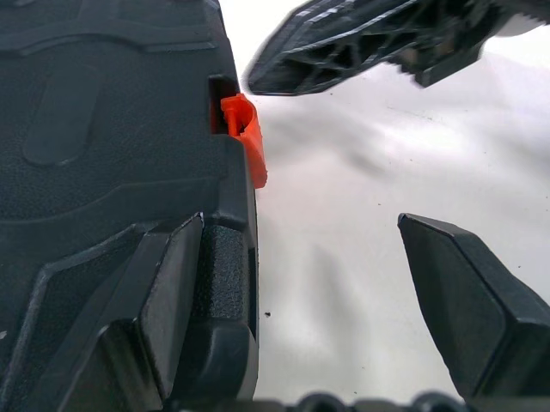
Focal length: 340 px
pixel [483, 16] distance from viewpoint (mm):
118
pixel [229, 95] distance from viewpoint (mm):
148
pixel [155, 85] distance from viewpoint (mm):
140
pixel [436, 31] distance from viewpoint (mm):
117
